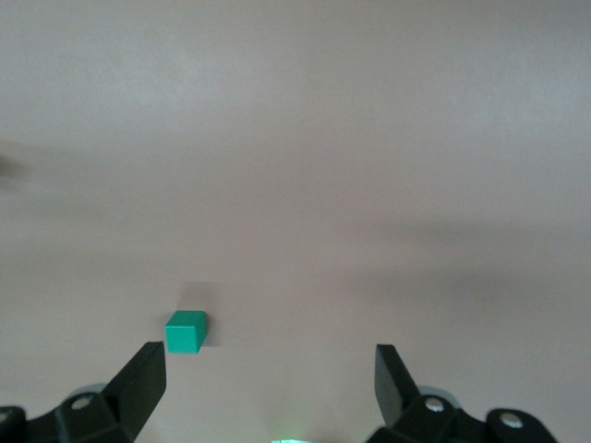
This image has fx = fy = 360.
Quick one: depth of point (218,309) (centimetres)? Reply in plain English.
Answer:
Judging by eye, point (218,309) is 58.9 cm from the camera.
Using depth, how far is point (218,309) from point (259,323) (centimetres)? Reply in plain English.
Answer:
The straight-line distance between point (218,309) and point (259,323) is 7.1 cm.
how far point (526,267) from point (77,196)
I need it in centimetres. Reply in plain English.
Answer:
The distance separating point (526,267) and point (77,196) is roughly 70.9 cm.
